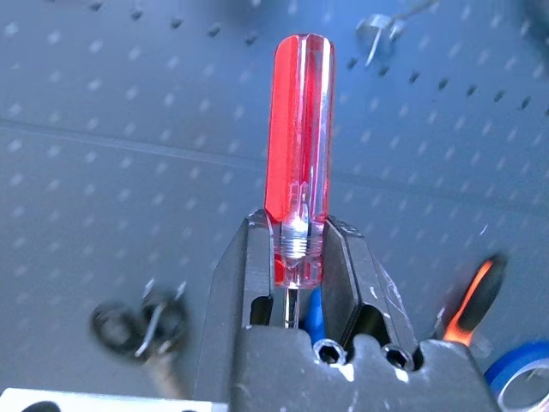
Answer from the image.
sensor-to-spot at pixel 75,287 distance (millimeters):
264
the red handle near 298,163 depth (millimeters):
115
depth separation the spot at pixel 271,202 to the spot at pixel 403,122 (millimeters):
124
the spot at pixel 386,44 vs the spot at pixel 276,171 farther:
spot at pixel 386,44
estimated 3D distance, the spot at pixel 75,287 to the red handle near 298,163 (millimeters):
233
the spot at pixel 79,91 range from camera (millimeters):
217
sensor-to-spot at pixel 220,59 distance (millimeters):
219
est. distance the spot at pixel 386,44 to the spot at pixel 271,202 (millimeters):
171
